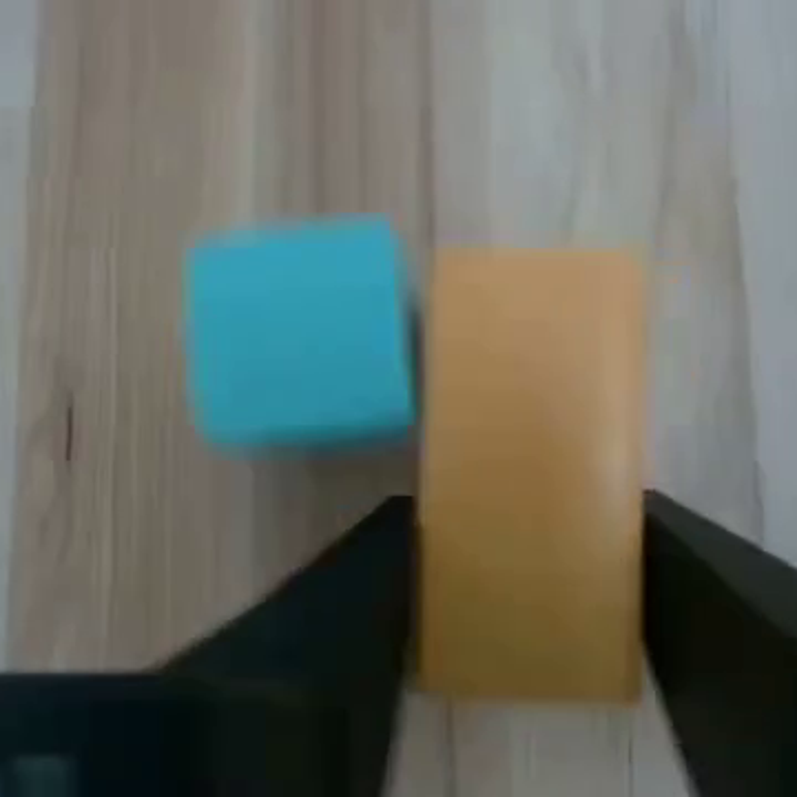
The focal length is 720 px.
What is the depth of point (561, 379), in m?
0.094
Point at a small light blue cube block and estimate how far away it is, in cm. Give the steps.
Position in the image: (302, 333)
Endpoints: (186, 339), (414, 327)
Size in pixels = sqrt((414 - 186)**2 + (339 - 327)**2) = 228 px
Actual size ~ 3.1 cm
Distance from the camera = focal length * actual size / size in pixels = 720 * 3.1 / 228 = 9.8 cm
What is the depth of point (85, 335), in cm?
13.0
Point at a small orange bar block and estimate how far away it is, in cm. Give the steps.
Position in the image: (534, 463)
Endpoints: (528, 700), (532, 248)
Size in pixels = sqrt((532 - 528)**2 + (700 - 248)**2) = 452 px
Actual size ~ 5.8 cm
Distance from the camera = focal length * actual size / size in pixels = 720 * 5.8 / 452 = 9.2 cm
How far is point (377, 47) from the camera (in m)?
0.134
